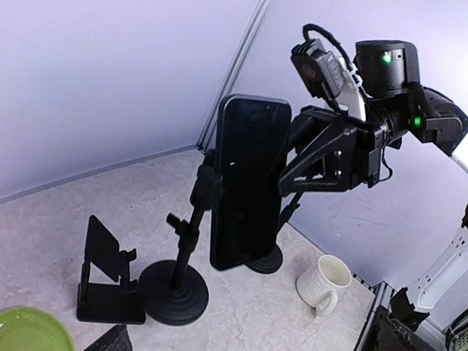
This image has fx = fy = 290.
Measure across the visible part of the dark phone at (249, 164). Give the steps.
True size ≈ 14.4 cm
Opposite edges: (239, 265), (256, 97)
Size in pixels = √((256 - 239)² + (265 - 97)²) = 169 px
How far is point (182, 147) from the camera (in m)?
0.916
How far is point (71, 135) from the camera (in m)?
0.546
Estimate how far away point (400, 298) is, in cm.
56.4
